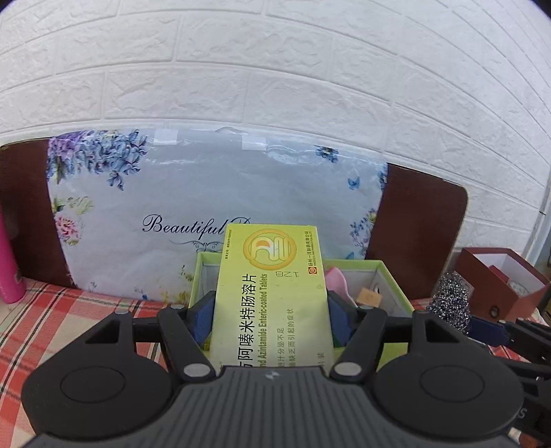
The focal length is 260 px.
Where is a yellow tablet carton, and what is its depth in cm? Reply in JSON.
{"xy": [270, 310], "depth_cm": 12.8}
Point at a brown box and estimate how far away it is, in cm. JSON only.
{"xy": [473, 262], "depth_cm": 39.9}
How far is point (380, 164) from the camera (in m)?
0.326
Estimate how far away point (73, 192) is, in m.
0.272
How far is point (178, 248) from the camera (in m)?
0.336
